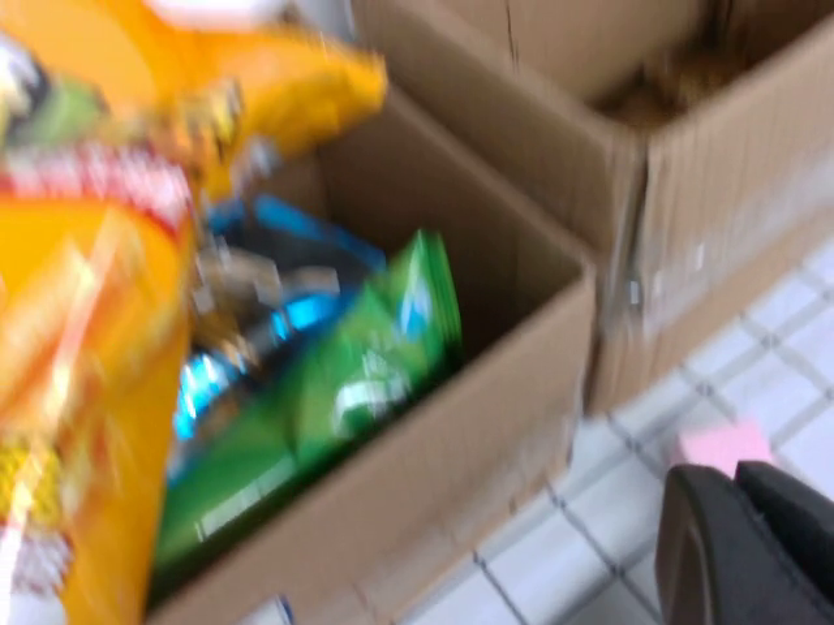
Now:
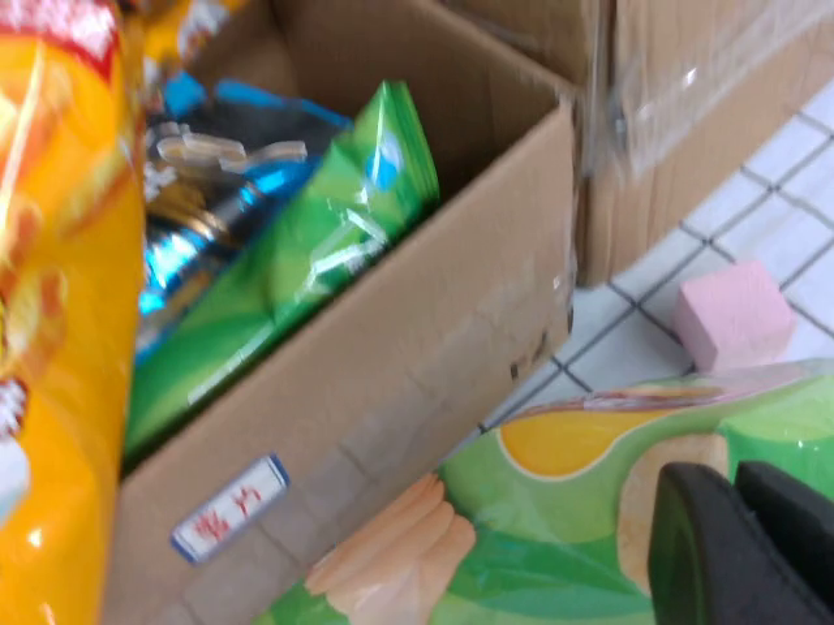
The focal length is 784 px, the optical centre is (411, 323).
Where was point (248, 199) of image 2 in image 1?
[280, 330]
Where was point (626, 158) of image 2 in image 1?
[638, 320]
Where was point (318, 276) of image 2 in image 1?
[342, 419]
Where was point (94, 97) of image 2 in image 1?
[163, 260]
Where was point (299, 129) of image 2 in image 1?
[331, 258]
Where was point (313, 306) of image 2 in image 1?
[336, 451]
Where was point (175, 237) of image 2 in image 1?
[206, 360]
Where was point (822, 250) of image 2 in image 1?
[813, 408]
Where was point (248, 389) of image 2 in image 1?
[270, 539]
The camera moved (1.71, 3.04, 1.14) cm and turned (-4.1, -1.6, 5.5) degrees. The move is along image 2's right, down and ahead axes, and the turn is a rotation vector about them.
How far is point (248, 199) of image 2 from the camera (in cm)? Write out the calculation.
Match in image 1: (280, 330)
Lens distortion: small
Corrected for the turn = (280, 330) rotated by (4.1, 1.6, -5.5) degrees = (301, 285)
Shift in y = 285 - 199 = 86 px
Pixels from centre = 285 - 323 = -38 px
Depth = (focal length * move down - pixels from centre * move ahead) / shift = (784 * 3.04 - (-38) * 1.14) / 86 = (2383.36 - (-43.32)) / 86 = 2426.68 / 86 = 28.2 cm
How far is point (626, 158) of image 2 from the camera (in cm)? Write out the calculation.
Match in image 1: (638, 320)
Lens distortion: small
Corrected for the turn = (638, 320) rotated by (4.1, 1.6, -5.5) degrees = (659, 240)
Shift in y = 240 - 158 = 82 px
Pixels from centre = 240 - 323 = -83 px
Depth = (focal length * move down - pixels from centre * move ahead) / shift = (784 * 3.04 - (-83) * 1.14) / 82 = (2383.36 - (-94.62)) / 82 = 2477.98 / 82 = 30.2 cm
